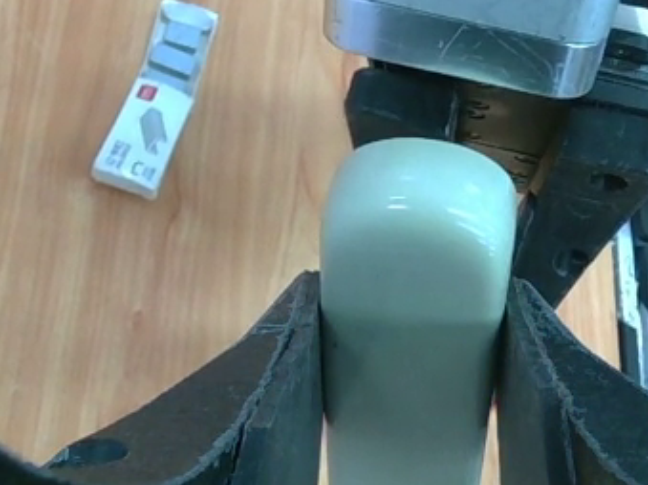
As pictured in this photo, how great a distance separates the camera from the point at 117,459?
73 millimetres

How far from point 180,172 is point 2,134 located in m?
0.085

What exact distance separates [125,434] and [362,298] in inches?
1.87

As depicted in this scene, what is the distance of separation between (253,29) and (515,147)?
29.2 centimetres

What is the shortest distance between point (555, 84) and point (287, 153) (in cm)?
33.4

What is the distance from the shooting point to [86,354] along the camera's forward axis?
1.303ft

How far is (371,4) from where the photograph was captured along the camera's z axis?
0.113 metres

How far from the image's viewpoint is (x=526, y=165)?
0.675 feet

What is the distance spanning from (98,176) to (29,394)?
0.339 ft

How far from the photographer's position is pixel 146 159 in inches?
15.97

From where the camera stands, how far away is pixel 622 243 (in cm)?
47.6

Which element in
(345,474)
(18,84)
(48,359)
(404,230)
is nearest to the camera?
(404,230)

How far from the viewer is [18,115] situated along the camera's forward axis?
41.8cm

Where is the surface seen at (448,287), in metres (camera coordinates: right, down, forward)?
(0.018, 0.006, 0.118)

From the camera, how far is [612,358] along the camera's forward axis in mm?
455

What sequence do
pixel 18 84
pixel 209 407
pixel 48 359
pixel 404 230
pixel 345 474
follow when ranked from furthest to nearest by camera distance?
1. pixel 18 84
2. pixel 48 359
3. pixel 345 474
4. pixel 404 230
5. pixel 209 407

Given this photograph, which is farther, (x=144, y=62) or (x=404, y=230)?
(x=144, y=62)

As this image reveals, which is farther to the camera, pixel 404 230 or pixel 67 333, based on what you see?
pixel 67 333

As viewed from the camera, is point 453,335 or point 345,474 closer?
point 453,335

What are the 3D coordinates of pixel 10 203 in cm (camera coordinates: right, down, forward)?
(-14.6, -1.9, 40.7)

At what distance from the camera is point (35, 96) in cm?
42.3

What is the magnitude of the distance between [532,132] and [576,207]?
22 mm

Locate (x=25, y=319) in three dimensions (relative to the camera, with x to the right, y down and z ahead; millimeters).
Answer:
(-134, 34, 395)
